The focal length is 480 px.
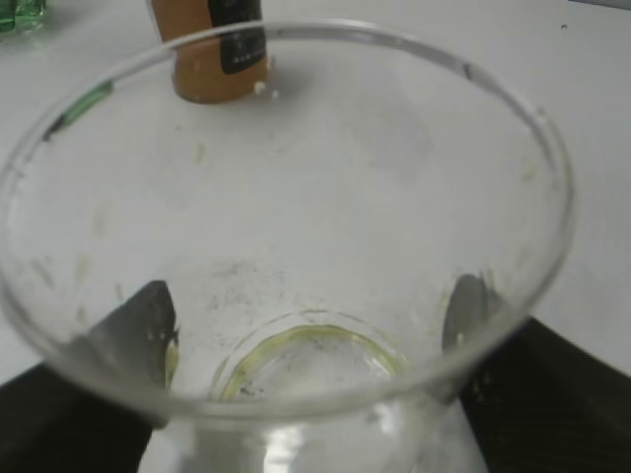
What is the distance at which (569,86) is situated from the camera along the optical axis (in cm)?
22.9

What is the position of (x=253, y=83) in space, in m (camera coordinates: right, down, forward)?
(-0.031, -0.066, 0.236)

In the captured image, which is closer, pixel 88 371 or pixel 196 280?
pixel 88 371

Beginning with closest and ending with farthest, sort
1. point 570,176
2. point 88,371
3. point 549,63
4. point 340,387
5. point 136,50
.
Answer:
point 88,371
point 340,387
point 570,176
point 549,63
point 136,50

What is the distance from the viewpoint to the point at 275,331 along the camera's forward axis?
146 mm

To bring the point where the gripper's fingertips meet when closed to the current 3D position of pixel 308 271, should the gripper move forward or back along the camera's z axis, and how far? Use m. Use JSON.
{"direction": "forward", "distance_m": 0.040}

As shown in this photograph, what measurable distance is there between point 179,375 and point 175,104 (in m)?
0.14

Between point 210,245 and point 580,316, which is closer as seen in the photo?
point 580,316

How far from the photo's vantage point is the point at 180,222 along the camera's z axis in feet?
0.59

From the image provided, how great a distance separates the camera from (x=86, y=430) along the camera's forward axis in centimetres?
7.4

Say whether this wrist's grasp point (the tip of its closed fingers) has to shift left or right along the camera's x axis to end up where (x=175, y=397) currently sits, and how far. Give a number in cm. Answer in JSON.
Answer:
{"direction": "left", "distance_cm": 3.6}

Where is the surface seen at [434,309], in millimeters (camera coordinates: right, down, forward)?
(36, 28, 149)

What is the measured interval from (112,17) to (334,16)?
139mm

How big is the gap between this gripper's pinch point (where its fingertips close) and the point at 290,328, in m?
0.03

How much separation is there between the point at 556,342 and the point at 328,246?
8.8 centimetres

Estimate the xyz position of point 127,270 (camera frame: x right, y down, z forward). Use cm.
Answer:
(-6.4, 1.7, 16.4)

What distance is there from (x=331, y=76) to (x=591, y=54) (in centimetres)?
13.2

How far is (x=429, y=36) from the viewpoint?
268mm

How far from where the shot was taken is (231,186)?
19.2 cm

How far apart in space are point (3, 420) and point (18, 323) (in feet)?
0.32

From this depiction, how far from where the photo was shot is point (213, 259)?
0.546 ft

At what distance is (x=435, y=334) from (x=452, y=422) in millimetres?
25

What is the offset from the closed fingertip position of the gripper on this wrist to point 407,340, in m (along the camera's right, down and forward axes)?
(0.028, 0.010, 0.021)

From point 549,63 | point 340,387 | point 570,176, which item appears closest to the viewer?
point 340,387

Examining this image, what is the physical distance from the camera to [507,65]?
245mm

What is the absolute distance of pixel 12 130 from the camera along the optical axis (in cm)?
22.5
